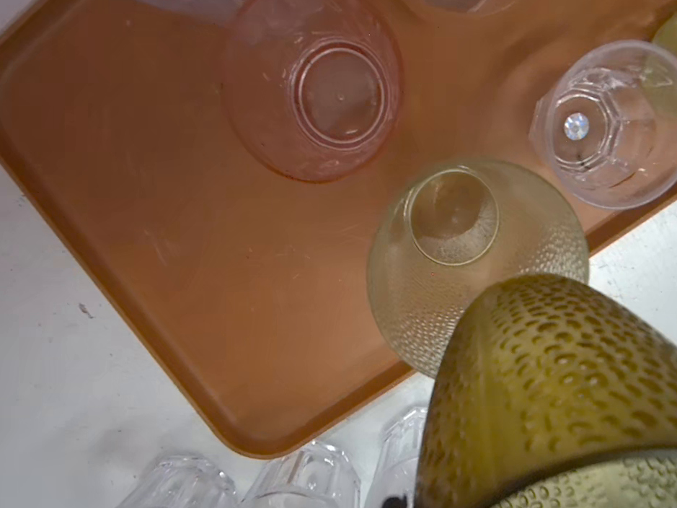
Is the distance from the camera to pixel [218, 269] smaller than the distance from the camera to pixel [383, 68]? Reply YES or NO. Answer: NO
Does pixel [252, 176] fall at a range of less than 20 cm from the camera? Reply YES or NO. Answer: NO
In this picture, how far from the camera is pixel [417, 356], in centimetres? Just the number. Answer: 17.6
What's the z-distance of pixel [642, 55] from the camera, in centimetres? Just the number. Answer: 18.5
